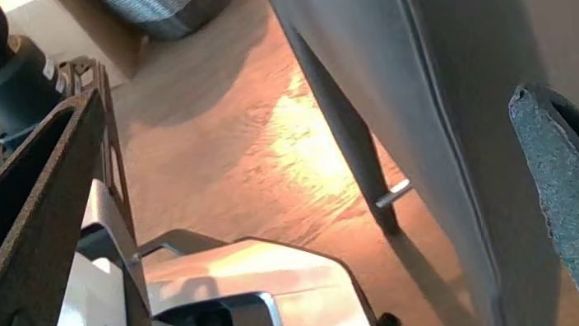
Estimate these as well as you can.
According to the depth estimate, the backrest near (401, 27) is 0.134 meters from the camera.
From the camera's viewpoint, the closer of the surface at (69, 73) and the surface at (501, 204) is the surface at (501, 204).
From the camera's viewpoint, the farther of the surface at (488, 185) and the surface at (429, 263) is the surface at (429, 263).
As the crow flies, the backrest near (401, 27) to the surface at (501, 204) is 0.098 meters.
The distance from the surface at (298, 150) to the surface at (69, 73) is 0.524 meters.
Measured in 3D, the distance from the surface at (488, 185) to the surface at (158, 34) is 1.231 meters.
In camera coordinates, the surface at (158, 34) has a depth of 1.304 meters.
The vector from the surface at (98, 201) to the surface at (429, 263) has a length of 0.547 meters.
